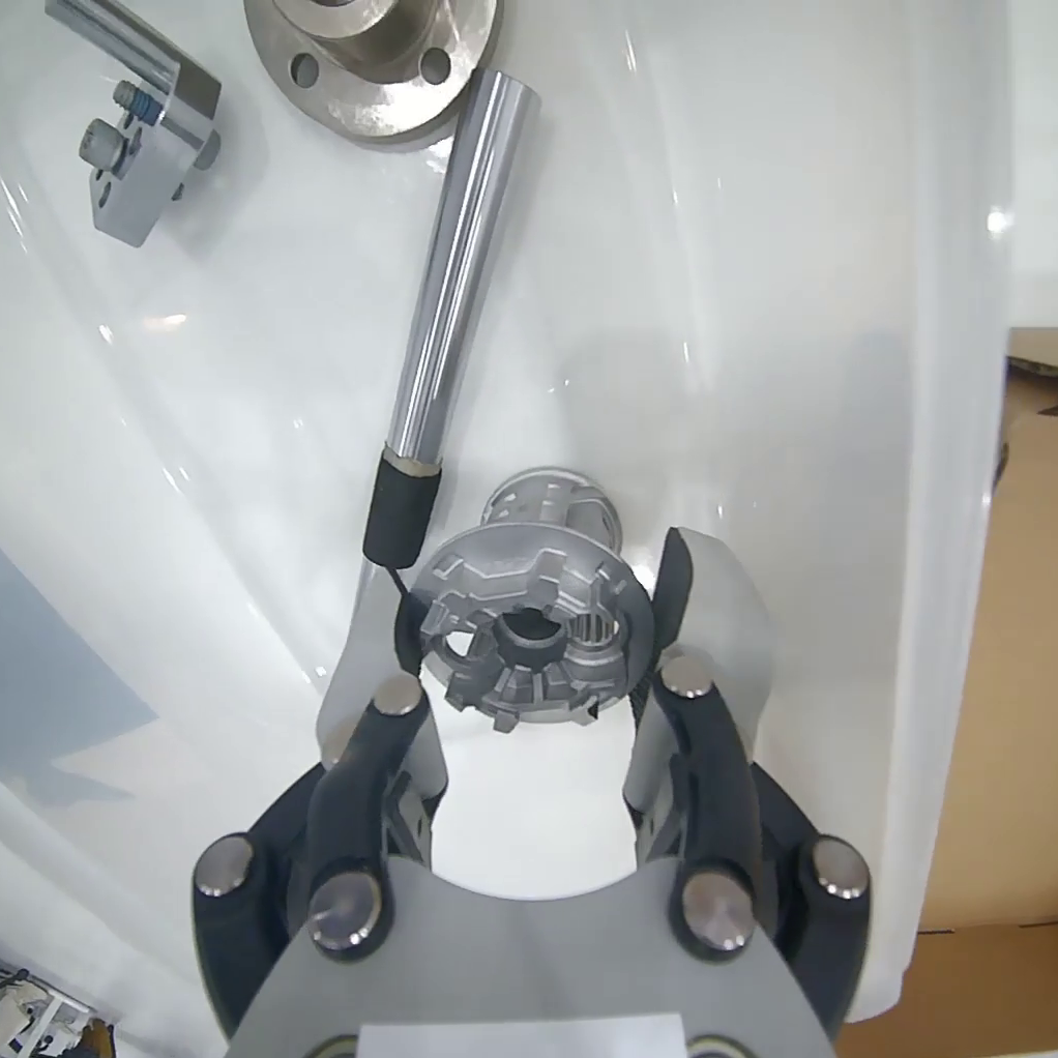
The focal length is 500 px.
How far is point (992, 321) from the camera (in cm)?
12.5
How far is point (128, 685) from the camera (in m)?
0.22
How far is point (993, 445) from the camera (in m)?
0.14
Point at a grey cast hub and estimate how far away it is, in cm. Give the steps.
Pixel: (540, 590)
Edges: (424, 647), (630, 569)
Apparent size = √((630 − 424)² + (647 − 569)²) = 220 px
True size ≈ 4.8 cm
Depth = focal length × true size ÷ apparent size = 500 × 4.8 ÷ 220 = 10.9 cm
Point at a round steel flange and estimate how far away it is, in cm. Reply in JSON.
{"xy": [375, 69], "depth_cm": 10.5}
